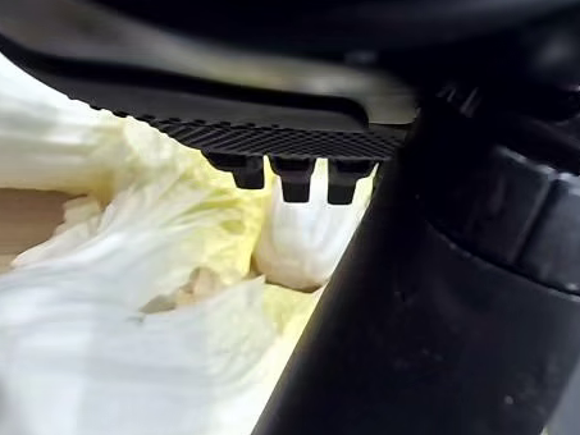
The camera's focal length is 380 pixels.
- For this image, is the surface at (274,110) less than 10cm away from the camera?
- Yes.
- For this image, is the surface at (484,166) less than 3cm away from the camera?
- No.
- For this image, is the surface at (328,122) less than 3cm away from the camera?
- No.
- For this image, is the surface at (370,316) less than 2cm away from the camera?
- No.
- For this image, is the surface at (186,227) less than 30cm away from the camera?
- Yes.
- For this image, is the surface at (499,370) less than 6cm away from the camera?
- Yes.
